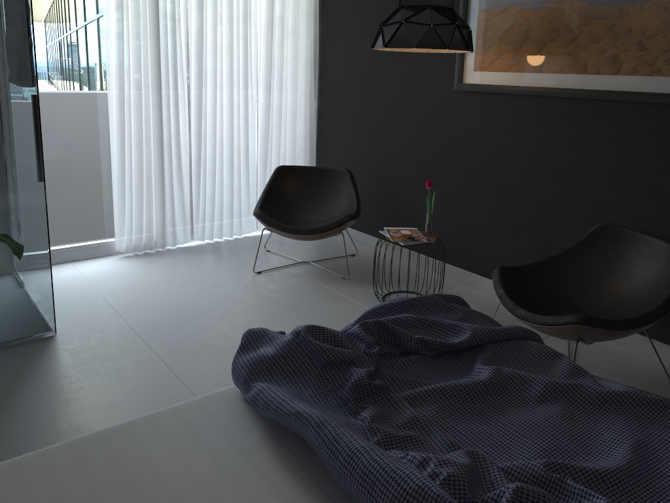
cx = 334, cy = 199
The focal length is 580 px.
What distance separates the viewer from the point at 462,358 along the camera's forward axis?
6.09 ft

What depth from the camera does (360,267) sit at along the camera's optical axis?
435 cm

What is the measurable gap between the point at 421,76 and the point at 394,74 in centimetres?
28

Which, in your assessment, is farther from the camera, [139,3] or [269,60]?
[269,60]

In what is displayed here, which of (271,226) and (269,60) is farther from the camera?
(269,60)

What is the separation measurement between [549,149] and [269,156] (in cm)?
244

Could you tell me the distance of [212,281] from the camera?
3.95 m

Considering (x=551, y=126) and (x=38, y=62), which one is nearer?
(x=551, y=126)

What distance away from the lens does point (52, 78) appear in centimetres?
400

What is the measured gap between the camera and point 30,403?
248cm

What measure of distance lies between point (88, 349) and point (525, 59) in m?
2.95

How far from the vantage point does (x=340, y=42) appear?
489 centimetres

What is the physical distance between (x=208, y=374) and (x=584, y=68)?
257 cm

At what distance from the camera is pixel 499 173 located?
375 cm

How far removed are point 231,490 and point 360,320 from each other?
784 mm

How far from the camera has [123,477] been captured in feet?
4.70

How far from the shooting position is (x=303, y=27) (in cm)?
497

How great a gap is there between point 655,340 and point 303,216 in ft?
8.11

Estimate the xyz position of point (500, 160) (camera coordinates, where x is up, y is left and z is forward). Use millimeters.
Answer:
(252, -1070, 3728)

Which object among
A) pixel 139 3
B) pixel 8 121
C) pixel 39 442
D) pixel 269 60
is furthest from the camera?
pixel 269 60

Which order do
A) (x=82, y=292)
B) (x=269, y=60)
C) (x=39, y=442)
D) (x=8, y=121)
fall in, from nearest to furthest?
1. (x=39, y=442)
2. (x=8, y=121)
3. (x=82, y=292)
4. (x=269, y=60)

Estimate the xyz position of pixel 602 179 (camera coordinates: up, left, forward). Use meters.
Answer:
(0.11, -1.49, 3.20)

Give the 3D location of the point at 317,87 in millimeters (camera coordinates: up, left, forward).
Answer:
(1010, 162, 5197)
